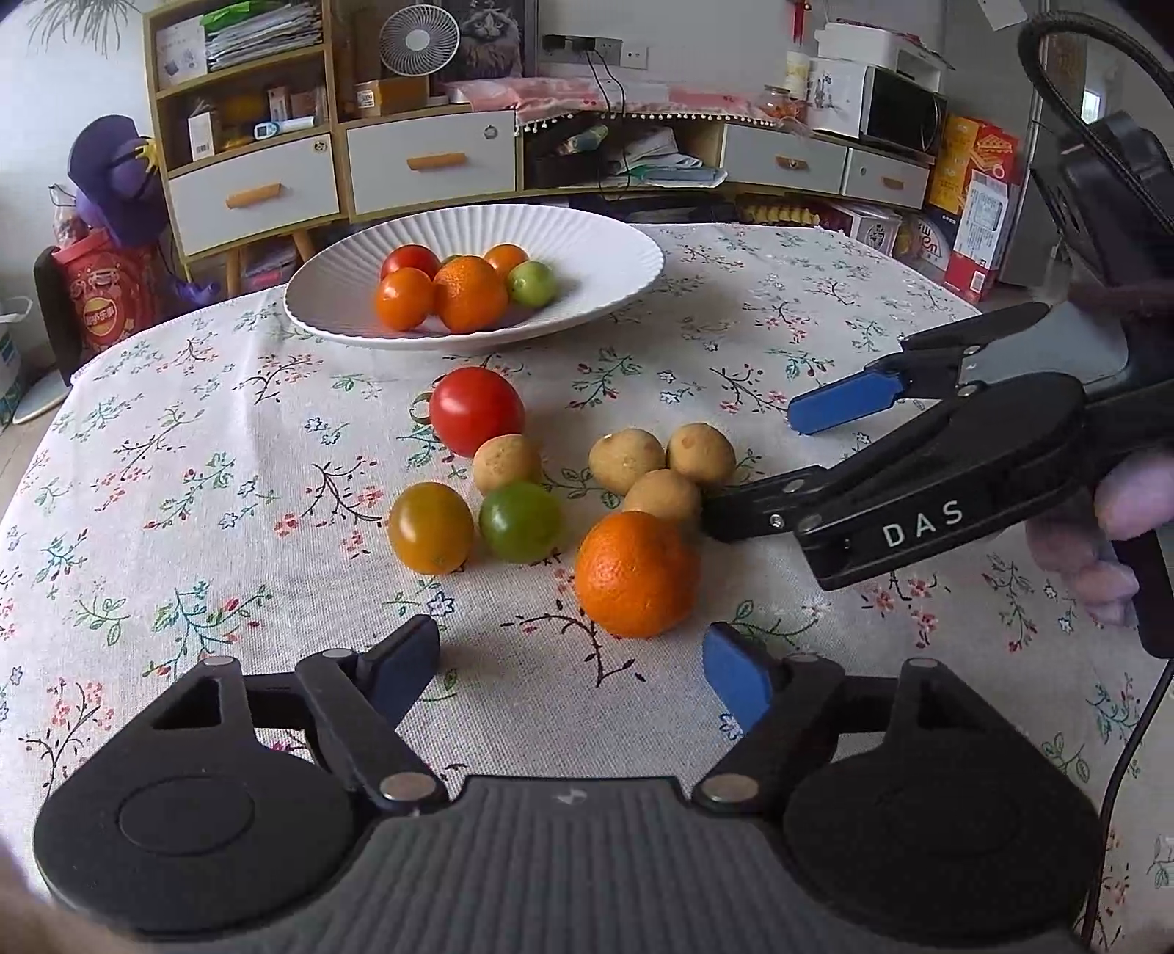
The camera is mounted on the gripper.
will need to grip the green tomato at pixel (519, 518), how wide is it
Use a full sentence.

The true width of the green tomato at pixel (519, 518) is 2.5cm.

distance from camera to the red tomato at pixel (475, 405)? Use a full sentence.

The camera is separated from the red tomato at pixel (475, 405) by 19.5cm.

Estimate the real-world distance between the green tomato at pixel (519, 518) and the red tomato at pixel (475, 405). Use a full sentence.

Going straight from the green tomato at pixel (519, 518) to the red tomato at pixel (475, 405) covers 5.3cm.

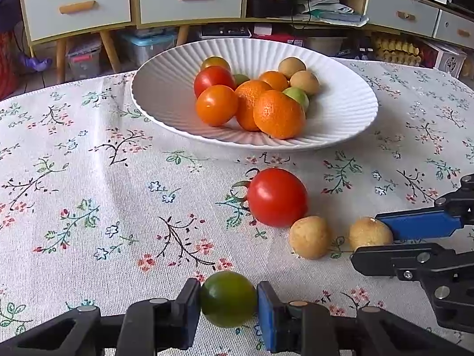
will need to grip the red tomato at pixel (275, 193), how wide is it
Use a full sentence.

The true width of the red tomato at pixel (275, 193) is 3.5cm.

distance from camera to the red tomato at pixel (275, 193)? Use a full sentence.

The camera is separated from the red tomato at pixel (275, 193) by 18.4cm.

Estimate the real-world distance between the red tomato at pixel (275, 193) and the flowered cloth at pixel (61, 201). Use a full sentence.

Going straight from the red tomato at pixel (275, 193) to the flowered cloth at pixel (61, 201) covers 14.5cm.

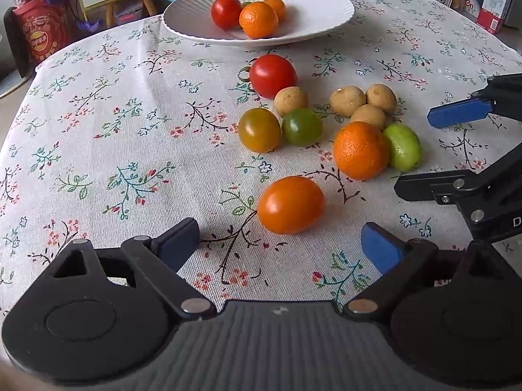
will need to grip the tangerine at pixel (361, 149), how wide is it
Use a full sentence.

The true width of the tangerine at pixel (361, 149) is 3.5cm.

distance from camera to the tangerine at pixel (361, 149)? Use a full sentence.

The camera is separated from the tangerine at pixel (361, 149) by 15.7cm.

Estimate the real-world distance between the white plate at pixel (317, 9) and the tangerine at pixel (361, 149). Use a full sentence.

Going straight from the white plate at pixel (317, 9) to the tangerine at pixel (361, 149) covers 22.0cm.

